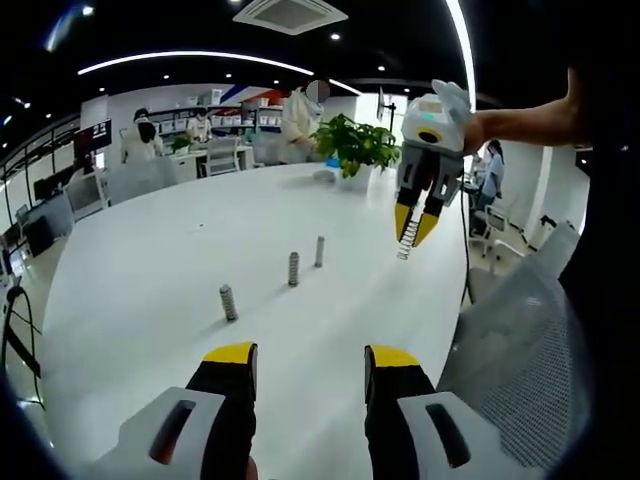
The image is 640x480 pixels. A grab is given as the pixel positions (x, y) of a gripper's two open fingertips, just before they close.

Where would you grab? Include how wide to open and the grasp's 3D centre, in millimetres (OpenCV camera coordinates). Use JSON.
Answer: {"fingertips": [[215, 308], [242, 302]], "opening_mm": 37, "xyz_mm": [-110, 73, 251]}

